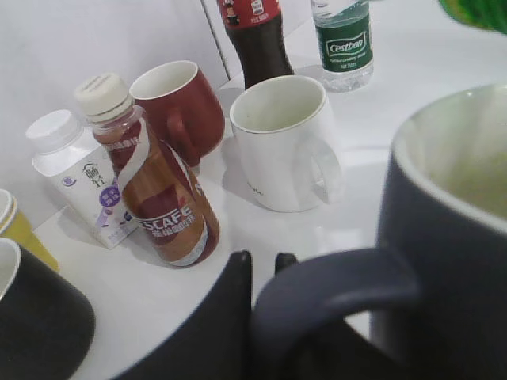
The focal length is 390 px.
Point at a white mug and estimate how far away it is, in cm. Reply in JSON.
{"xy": [281, 142], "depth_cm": 29.1}
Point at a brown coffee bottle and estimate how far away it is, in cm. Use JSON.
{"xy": [154, 199], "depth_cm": 27.7}
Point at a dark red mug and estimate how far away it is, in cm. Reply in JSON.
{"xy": [178, 107], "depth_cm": 39.5}
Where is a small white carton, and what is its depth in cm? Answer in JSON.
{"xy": [72, 169], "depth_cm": 31.7}
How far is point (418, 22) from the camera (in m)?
0.535
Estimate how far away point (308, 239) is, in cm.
31.1
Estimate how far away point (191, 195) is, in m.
0.296
